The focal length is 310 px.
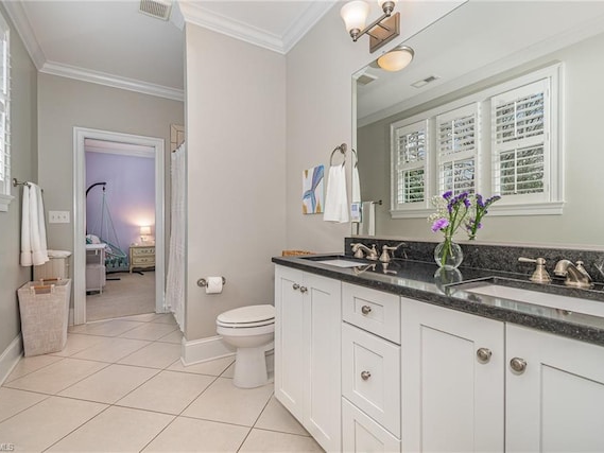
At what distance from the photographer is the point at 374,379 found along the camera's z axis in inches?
41.6

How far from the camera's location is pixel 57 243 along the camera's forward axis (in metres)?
3.18

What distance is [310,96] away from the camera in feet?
7.87

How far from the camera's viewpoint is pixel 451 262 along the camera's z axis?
1.22 metres

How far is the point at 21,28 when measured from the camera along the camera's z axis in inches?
98.7

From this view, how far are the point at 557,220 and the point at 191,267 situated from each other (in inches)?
86.8

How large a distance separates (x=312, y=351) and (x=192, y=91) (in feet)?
6.81

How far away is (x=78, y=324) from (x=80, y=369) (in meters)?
1.22

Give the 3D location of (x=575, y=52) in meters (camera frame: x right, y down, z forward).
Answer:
(0.94, -0.60, 1.03)

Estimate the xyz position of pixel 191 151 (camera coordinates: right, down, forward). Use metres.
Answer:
(-0.84, -0.58, 2.37)

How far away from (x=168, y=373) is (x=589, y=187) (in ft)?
8.27

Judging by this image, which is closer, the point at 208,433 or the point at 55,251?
the point at 208,433

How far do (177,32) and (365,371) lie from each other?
9.76 ft

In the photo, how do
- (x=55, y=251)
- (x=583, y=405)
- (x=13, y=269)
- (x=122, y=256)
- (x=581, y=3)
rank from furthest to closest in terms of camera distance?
(x=122, y=256) → (x=55, y=251) → (x=13, y=269) → (x=581, y=3) → (x=583, y=405)

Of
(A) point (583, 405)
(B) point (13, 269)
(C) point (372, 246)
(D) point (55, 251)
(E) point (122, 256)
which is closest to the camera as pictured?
(A) point (583, 405)

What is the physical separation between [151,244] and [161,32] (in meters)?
4.97

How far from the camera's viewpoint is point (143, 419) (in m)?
1.66

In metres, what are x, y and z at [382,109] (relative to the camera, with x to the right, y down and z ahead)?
(0.48, -0.69, 1.80)

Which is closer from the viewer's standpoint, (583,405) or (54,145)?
(583,405)

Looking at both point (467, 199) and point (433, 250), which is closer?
point (467, 199)

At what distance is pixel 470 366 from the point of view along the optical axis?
0.77 metres

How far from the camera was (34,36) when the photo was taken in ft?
8.87

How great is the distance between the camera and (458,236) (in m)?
1.37
